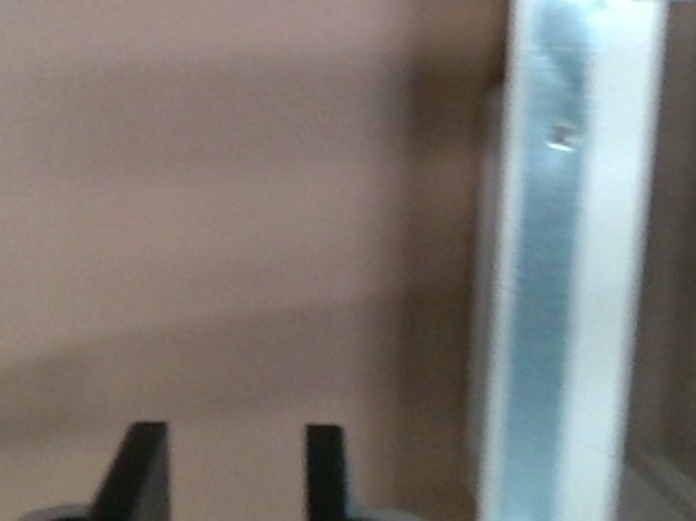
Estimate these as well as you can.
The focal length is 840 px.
Estimate how far from the lens the spot at (108, 206) is. Use cm.
=> About 22.4 centimetres
What's the camera's distance to the spot at (684, 273) (cm)?
=> About 29.3 centimetres
Estimate how far the spot at (57, 465) lies from the spot at (566, 371) in the physical scene. Use cm.
=> About 14.4 centimetres
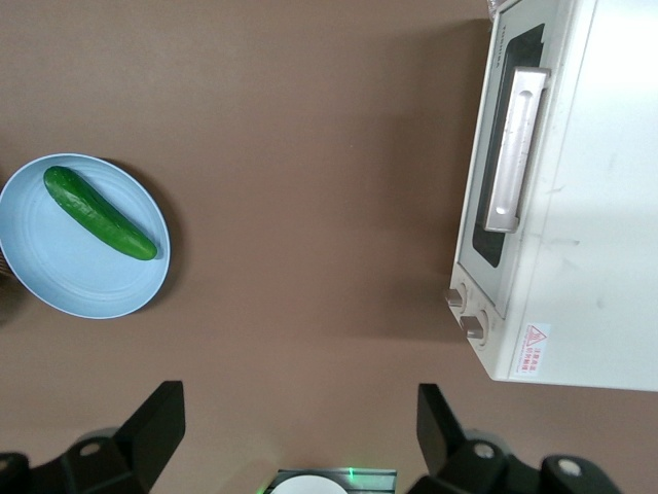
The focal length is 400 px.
Estimate how far from the lens the spot at (291, 114) is. Use cm.
=> About 49.5 centimetres
What's the camera's distance to the spot at (284, 169) (cm)?
=> About 51.5 centimetres
Estimate how far the spot at (284, 169) lies from the spot at (37, 315) in the physical scene. Use cm.
=> About 42.7 centimetres
